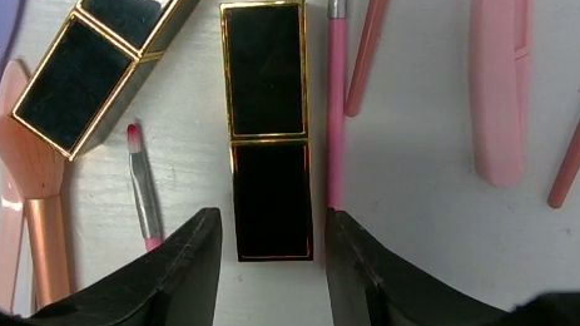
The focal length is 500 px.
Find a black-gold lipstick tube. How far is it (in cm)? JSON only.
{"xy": [263, 33], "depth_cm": 12.9}
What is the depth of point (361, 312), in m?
0.083
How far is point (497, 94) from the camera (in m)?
0.147
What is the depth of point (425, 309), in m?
0.073
